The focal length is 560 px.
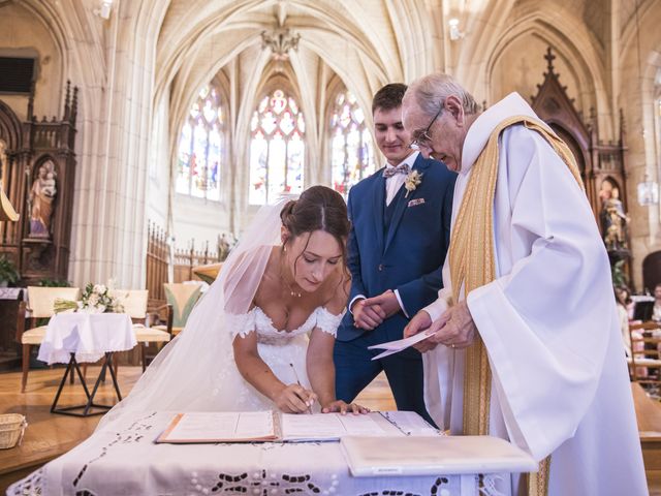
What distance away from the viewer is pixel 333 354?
7.80 feet

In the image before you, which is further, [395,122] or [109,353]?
[109,353]

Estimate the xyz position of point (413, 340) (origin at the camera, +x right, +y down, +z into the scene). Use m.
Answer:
(0.22, 0.25, 1.49)

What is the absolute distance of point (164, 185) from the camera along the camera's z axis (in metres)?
18.0

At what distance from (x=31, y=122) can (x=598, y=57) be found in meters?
12.4

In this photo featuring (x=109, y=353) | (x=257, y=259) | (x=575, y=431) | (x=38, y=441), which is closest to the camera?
(x=575, y=431)

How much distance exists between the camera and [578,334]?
1.46 meters

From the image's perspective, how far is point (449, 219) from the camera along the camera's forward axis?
2334mm

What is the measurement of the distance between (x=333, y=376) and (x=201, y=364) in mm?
584

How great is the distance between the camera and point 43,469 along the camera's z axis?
1.00m

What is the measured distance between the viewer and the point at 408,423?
4.68ft

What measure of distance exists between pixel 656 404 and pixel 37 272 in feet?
31.8

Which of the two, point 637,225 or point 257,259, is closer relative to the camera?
point 257,259

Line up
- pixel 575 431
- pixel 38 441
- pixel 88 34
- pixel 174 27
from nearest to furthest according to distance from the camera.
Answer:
1. pixel 575 431
2. pixel 38 441
3. pixel 88 34
4. pixel 174 27

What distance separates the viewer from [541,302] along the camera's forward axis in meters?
1.48

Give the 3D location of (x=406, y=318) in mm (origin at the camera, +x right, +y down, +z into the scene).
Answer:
(309, 288, 2277)

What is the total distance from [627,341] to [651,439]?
4542 millimetres

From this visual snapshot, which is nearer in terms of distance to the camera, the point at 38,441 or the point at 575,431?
the point at 575,431

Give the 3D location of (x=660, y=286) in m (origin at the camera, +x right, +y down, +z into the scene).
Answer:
(5.48, 0.64, 9.30)

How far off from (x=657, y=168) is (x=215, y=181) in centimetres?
1429

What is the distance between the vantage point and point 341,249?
2012 millimetres

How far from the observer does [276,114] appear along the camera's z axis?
21.8 meters

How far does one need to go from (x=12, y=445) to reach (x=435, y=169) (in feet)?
10.3
